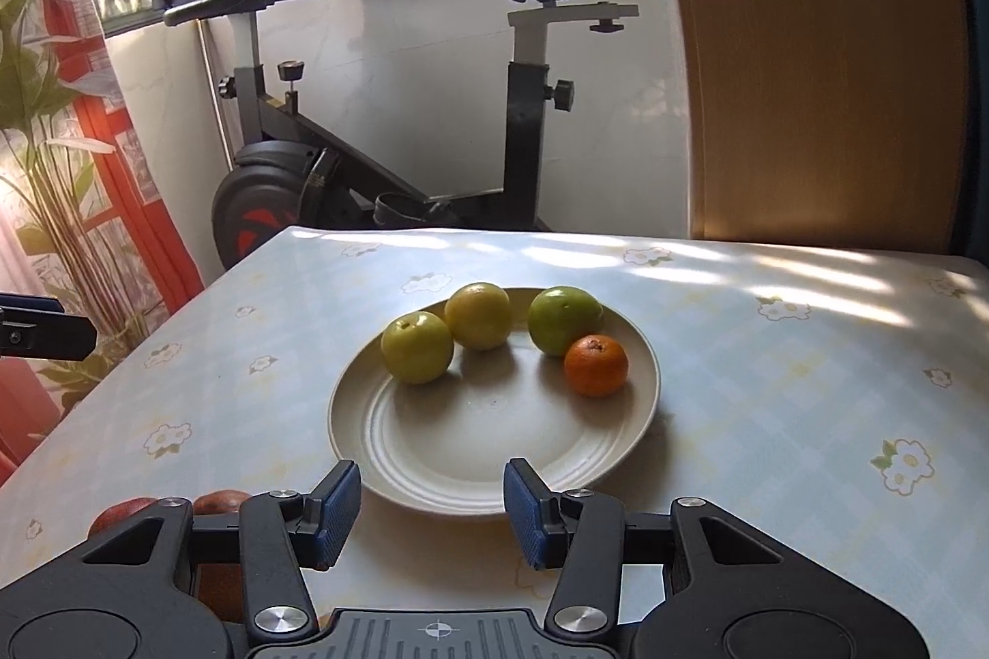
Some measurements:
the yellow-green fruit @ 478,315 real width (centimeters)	4
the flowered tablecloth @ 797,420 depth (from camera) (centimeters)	24
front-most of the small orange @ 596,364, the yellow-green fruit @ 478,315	small orange
